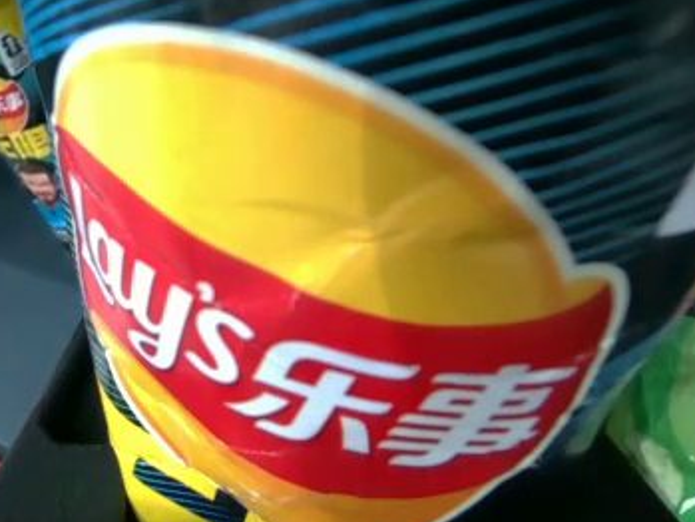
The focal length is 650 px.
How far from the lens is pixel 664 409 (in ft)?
0.83

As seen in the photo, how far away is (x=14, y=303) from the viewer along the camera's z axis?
434 millimetres

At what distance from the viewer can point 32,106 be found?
322 millimetres

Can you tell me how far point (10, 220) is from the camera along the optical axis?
0.48 m

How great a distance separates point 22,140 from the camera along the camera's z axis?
13.26 inches
